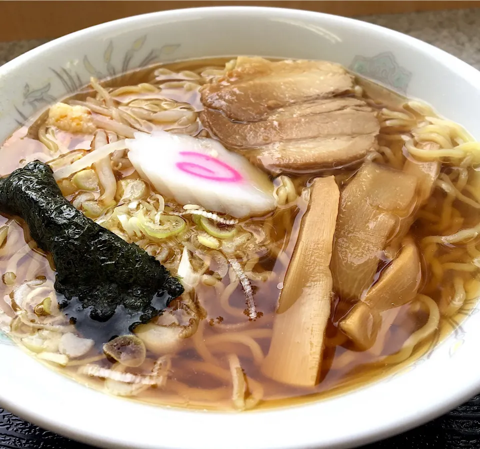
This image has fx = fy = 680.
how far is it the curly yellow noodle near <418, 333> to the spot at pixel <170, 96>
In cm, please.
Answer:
15.4
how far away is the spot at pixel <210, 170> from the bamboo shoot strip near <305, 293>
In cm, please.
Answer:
6.5
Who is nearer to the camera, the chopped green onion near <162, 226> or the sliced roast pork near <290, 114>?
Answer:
chopped green onion
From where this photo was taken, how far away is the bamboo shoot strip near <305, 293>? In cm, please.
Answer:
23.2
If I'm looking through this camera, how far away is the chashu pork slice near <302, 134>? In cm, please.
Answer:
28.2
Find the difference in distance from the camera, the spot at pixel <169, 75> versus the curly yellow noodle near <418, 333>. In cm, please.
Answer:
8.9
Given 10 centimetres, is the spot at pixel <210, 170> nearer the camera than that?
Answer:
no
